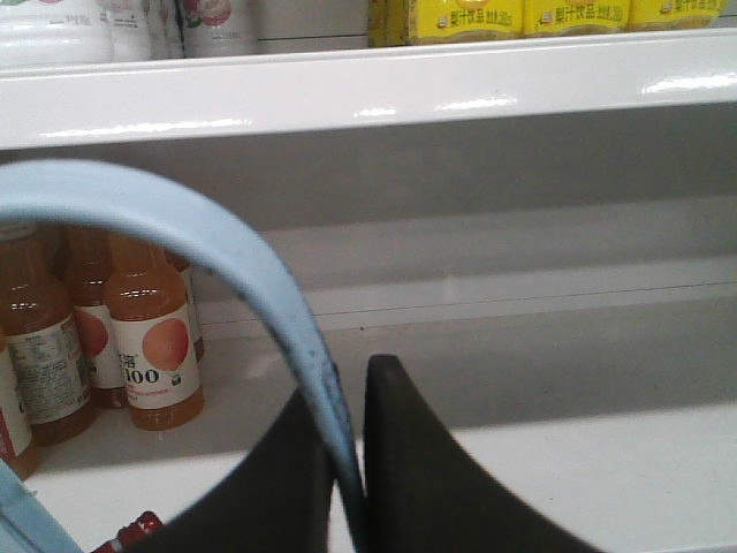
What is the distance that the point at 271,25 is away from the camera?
1.745 feet

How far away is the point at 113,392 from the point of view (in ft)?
1.670

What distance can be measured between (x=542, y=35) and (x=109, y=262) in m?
0.377

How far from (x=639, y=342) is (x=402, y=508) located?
604 mm

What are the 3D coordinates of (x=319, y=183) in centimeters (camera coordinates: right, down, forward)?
(-3.7, -7.4, 60.2)

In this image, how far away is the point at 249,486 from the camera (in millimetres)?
69

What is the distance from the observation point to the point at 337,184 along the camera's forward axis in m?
0.603

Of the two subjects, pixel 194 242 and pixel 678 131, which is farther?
pixel 678 131

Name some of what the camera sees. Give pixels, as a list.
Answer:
- red cap [136, 528]

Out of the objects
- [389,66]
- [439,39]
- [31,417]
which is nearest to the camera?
[389,66]

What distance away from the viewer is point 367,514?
3.81 inches

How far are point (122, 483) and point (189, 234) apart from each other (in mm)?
412

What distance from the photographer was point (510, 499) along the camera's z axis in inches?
2.70

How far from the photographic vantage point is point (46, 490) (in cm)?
42.3

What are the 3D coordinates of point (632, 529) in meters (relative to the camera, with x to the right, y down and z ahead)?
(0.181, 0.179, 0.366)

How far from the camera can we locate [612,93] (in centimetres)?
24.7

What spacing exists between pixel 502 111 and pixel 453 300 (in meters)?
0.445

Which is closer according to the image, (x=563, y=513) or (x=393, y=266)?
(x=563, y=513)
